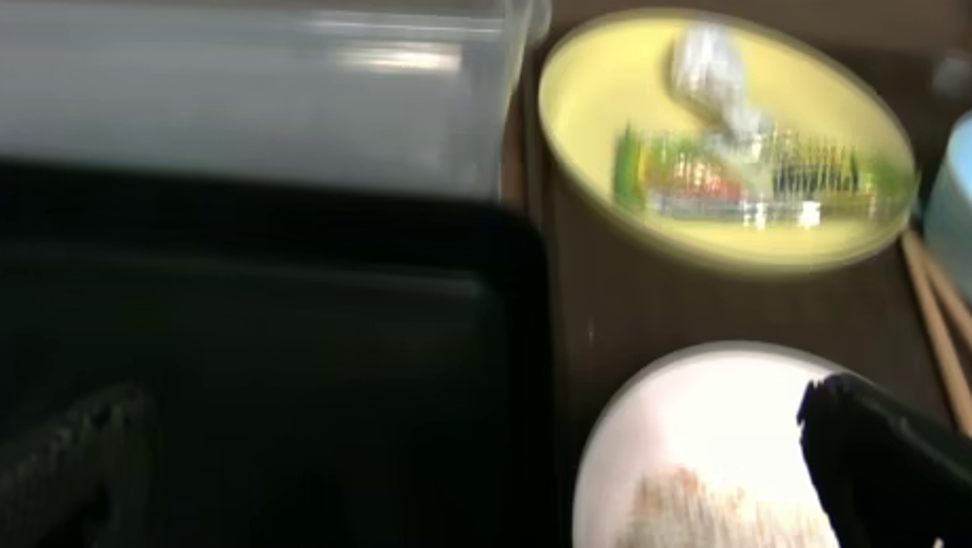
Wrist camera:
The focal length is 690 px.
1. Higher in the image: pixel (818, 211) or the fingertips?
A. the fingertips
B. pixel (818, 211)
B
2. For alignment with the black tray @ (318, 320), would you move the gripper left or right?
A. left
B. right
A
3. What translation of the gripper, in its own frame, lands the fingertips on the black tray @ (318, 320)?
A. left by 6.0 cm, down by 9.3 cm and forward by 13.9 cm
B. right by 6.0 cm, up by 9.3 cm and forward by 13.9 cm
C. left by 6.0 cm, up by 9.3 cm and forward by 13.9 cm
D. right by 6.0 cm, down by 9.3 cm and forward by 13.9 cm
A
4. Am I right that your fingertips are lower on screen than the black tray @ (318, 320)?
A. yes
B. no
A
